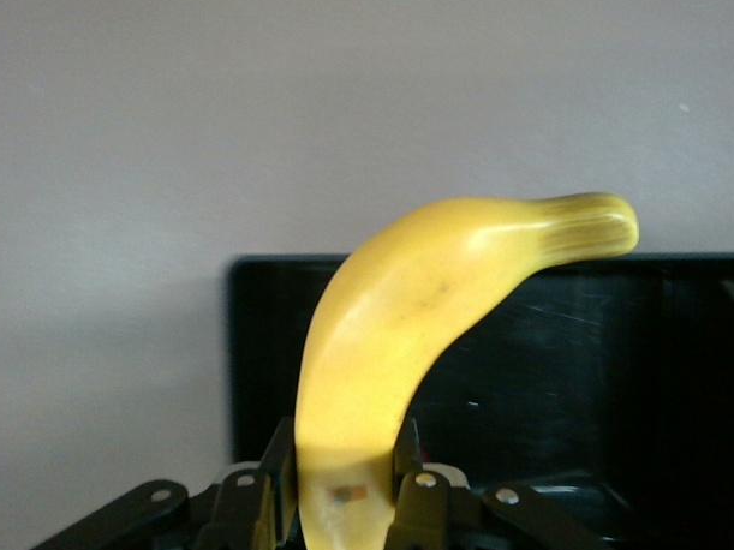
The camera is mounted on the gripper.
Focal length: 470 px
Is the surface at column 127, row 114 nearer to the camera than the banana located at column 409, row 340, or the other way round?
A: the banana located at column 409, row 340
B: the surface at column 127, row 114
A
Compute the depth of the surface at column 291, row 201 in camera coordinates.
A: 357 millimetres
B: 1621 millimetres
C: 760 millimetres
D: 167 millimetres
A
I'm wondering how far the banana located at column 409, row 340 is from the surface at column 127, row 114.
A: 640 millimetres
B: 329 millimetres
B
how far between the surface at column 291, row 201 and the surface at column 57, row 531
A: 517 millimetres
B: 327 millimetres
C: 207 millimetres
B
Which is at less depth: the surface at column 262, row 437 or the surface at column 57, row 531?
A: the surface at column 262, row 437
B: the surface at column 57, row 531
A
Find the depth of the surface at column 351, row 31.
A: 350 millimetres
B: 185 millimetres
A
For this image, is the surface at column 400, row 89 less than 600 millimetres away from the camera?
A: No
B: Yes
B
Need depth of the surface at column 138, row 76 from the camera.
A: 119 millimetres
B: 171 millimetres
C: 355 millimetres
D: 247 millimetres
C
